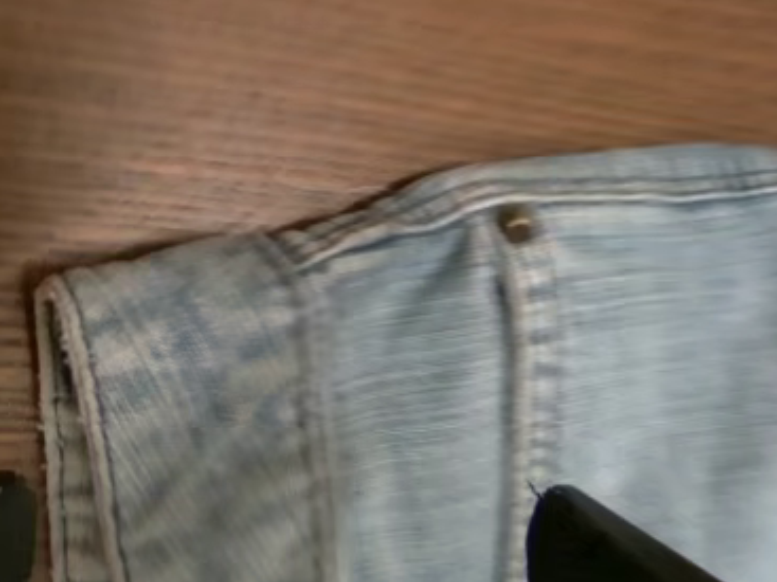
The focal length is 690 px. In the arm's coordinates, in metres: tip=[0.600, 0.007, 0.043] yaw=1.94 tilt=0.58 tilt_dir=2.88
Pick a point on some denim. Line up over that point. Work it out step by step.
Denim: at (324, 384)
Spot straight below the gripper: (212, 447)
Error right in the picture ≈ 0.022 m
Error up in the picture ≈ 0.011 m
Picture right, in the arm's axes = (cos(yaw), sin(yaw)) = (cos(1.94), sin(1.94)) = (-0.361, 0.933)
Picture up, in the arm's axes = (-sin(yaw), cos(yaw)) = (-0.933, -0.361)
Move = error right × picture right + error up × picture up = 0.022 × (-0.361, 0.933) + 0.011 × (-0.933, -0.361) = (-0.018, 0.017) m
Goal = tip + move = (0.600, 0.007) + (-0.018, 0.017) = (0.582, 0.024) m
Length of the move = √((-0.018)² + 0.017²) = 0.025 m
Lined up before the move (within 0.02 m)? 0.025 ≥ 0.02, so no
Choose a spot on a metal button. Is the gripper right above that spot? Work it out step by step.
Metal button: at (513, 216)
Spot straight below the gripper: (212, 447)
Error right in the picture ≈ 0.067 m
Error up in the picture ≈ 0.046 m
Picture right, in the arm's axes = (cos(yaw), sin(yaw)) = (cos(1.94), sin(1.94)) = (-0.361, 0.933)
Picture up, in the arm's axes = (-sin(yaw), cos(yaw)) = (-0.933, -0.361)
Move = error right × picture right + error up × picture up = 0.067 × (-0.361, 0.933) + 0.046 × (-0.933, -0.361) = (-0.067, 0.046) m
Goal = tip + move = (0.600, 0.007) + (-0.067, 0.046) = (0.533, 0.053) m
Length of the move = √((-0.067)² + 0.046²) = 0.081 m
Lined up (within 0.02 m)? 0.081 ≥ 0.02, so no
